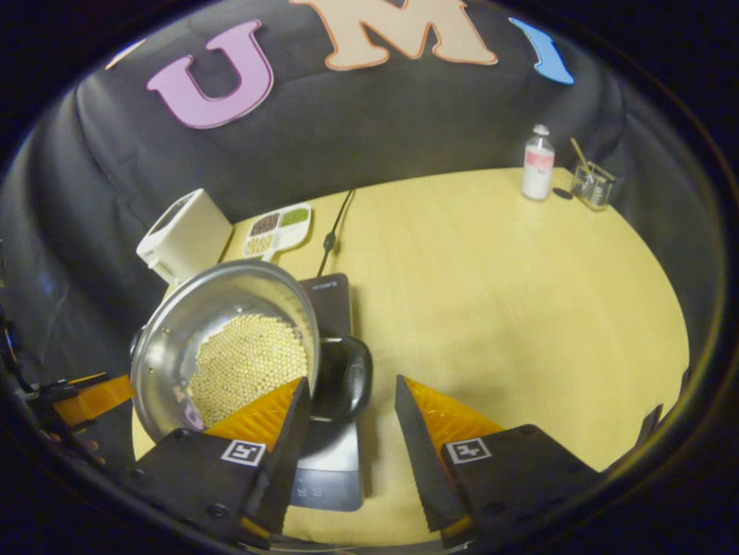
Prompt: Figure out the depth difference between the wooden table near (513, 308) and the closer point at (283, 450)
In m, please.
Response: My estimate is 0.226m.

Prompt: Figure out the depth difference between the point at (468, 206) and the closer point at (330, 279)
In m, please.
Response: My estimate is 0.145m.

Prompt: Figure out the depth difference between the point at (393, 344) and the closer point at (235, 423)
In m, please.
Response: My estimate is 0.222m.

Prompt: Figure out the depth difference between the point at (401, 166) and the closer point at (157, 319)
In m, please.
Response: My estimate is 0.311m.

